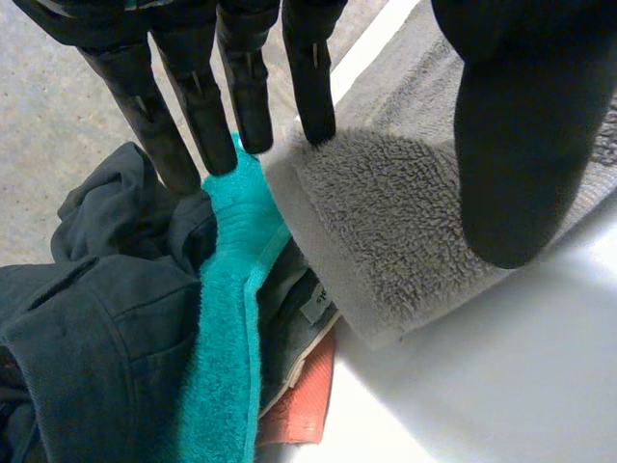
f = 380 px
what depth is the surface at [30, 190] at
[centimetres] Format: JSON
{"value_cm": 55.5}

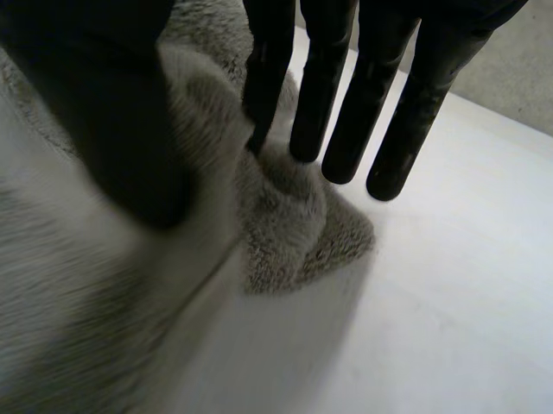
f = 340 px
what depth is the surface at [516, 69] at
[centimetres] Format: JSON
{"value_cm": 54.1}

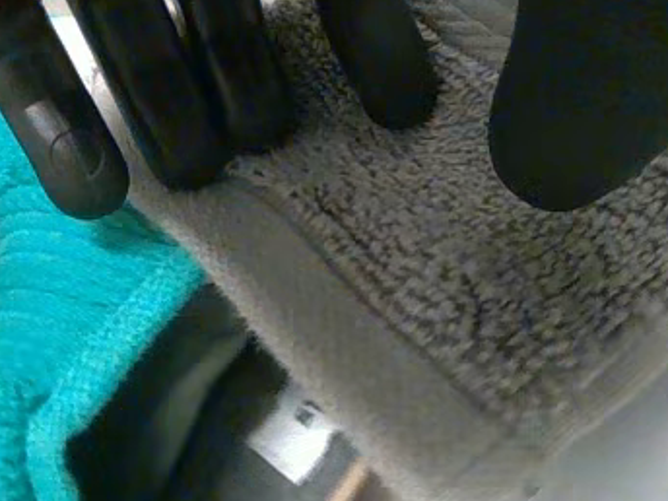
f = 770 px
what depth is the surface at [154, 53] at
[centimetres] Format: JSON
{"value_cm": 13.6}

